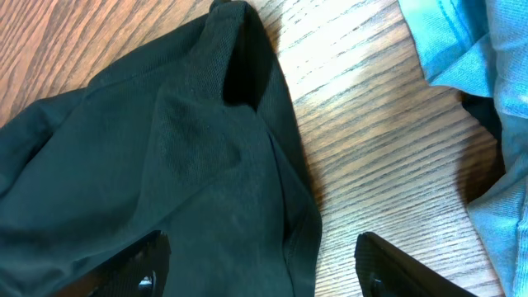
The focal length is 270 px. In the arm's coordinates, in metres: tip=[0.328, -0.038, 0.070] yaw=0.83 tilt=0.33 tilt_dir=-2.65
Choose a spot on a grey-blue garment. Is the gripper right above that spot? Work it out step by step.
Grey-blue garment: at (470, 33)
Going straight down, the gripper lands at: (300, 169)
Error right in the picture ≈ 0.071 m
Error up in the picture ≈ 0.074 m
Picture right, in the arm's axes = (cos(yaw), sin(yaw)) = (cos(0.83), sin(0.83)) = (0.675, 0.738)
Picture up, in the arm's axes = (-sin(yaw), cos(yaw)) = (-0.738, 0.675)
Move = error right * picture right + error up * picture up = 0.071 * (0.675, 0.738) + 0.074 * (-0.738, 0.675) = (-0.007, 0.102) m
Goal = tip + move = (0.328, -0.038) + (-0.007, 0.102) = (0.321, 0.064) m
Distance to move = sqrt((-0.007)^2 + 0.102^2) = 0.102 m
Lined up (within 0.02 m)? 0.102 >= 0.02, so no
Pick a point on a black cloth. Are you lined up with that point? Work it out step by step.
Black cloth: at (160, 151)
Going straight down, the gripper lands at: (300, 169)
Error right in the picture ≈ -0.086 m
Error up in the picture ≈ 0.008 m
Picture right, in the arm's axes = (cos(yaw), sin(yaw)) = (cos(0.83), sin(0.83)) = (0.675, 0.738)
Picture up, in the arm's axes = (-sin(yaw), cos(yaw)) = (-0.738, 0.675)
Move = error right * picture right + error up * picture up = -0.086 * (0.675, 0.738) + 0.008 * (-0.738, 0.675) = (-0.064, -0.058) m
Goal = tip + move = (0.328, -0.038) + (-0.064, -0.058) = (0.264, -0.096) m
Distance to move = sqrt((-0.064)^2 + (-0.058)^2) = 0.086 m
Lined up (within 0.02 m)? 0.086 >= 0.02, so no
